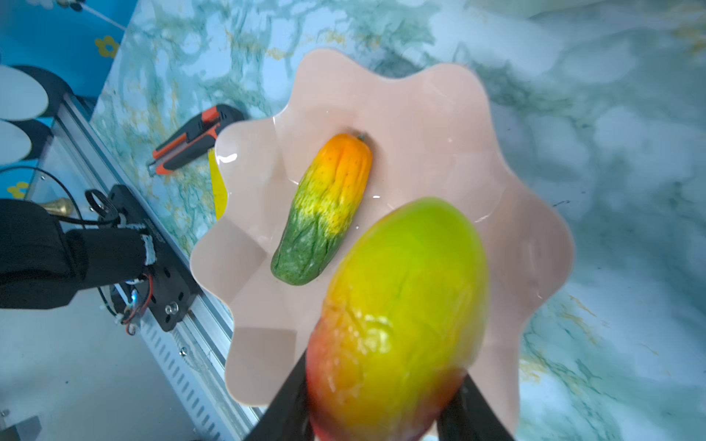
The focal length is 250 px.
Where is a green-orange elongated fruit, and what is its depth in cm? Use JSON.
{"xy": [395, 340], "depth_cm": 6.2}
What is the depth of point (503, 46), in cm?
18.7
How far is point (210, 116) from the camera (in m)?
0.27
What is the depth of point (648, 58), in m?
0.16
